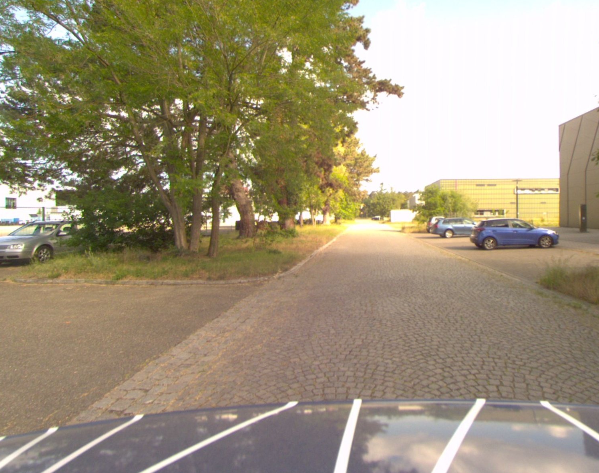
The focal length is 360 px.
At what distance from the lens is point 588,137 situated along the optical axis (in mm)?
26549

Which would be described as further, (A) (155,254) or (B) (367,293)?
(A) (155,254)

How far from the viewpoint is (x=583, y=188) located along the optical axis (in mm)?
27496

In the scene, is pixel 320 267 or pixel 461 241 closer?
pixel 320 267

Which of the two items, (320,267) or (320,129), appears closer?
(320,129)

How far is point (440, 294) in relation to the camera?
24.4 feet

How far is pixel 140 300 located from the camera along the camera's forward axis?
27.3 ft

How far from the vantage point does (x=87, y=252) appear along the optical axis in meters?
12.2

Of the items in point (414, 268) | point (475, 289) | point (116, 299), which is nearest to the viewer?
point (475, 289)

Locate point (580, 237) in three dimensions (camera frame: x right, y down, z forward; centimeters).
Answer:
(1782, 12, 2040)

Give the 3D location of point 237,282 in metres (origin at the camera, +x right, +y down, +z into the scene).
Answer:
(-1.42, 1.13, 9.46)

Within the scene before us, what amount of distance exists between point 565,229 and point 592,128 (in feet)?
28.3

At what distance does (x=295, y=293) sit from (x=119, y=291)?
13.6 feet

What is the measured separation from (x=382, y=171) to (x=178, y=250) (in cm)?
4152

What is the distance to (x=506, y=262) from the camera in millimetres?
12677

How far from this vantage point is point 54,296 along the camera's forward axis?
898cm

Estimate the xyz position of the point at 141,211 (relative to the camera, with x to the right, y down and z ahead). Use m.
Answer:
(-4.71, -0.81, 12.30)

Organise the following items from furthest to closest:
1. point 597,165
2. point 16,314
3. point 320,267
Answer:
point 320,267 > point 16,314 > point 597,165

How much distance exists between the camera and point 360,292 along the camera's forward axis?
314 inches

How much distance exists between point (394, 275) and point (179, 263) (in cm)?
622

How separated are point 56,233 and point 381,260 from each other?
37.4 ft

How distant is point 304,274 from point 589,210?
2891 cm

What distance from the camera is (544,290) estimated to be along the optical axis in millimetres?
7420
